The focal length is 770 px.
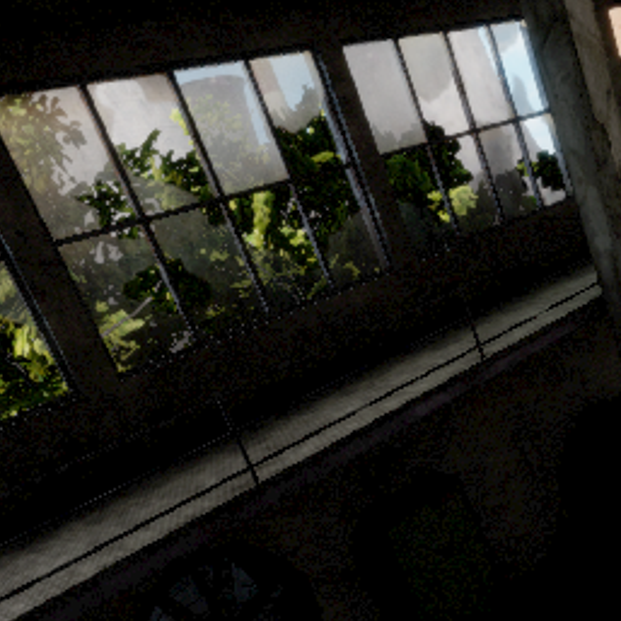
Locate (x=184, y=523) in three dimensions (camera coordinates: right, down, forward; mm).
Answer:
(-828, 1463, 5286)

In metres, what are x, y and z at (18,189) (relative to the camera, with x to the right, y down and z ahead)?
(-2.43, -0.91, 7.76)

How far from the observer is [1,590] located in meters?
5.43

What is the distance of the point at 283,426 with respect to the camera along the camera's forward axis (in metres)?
7.58

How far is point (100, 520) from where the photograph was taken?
650 centimetres

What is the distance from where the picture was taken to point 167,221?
18774mm

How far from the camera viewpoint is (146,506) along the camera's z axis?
636 cm

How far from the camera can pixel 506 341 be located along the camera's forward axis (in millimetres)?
7463

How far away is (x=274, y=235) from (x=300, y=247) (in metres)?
1.39

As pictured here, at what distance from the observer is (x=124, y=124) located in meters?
82.3

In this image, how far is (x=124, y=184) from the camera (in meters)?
8.36

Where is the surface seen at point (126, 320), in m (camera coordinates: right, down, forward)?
(-3.04, 0.35, 14.60)

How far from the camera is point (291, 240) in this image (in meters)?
21.7
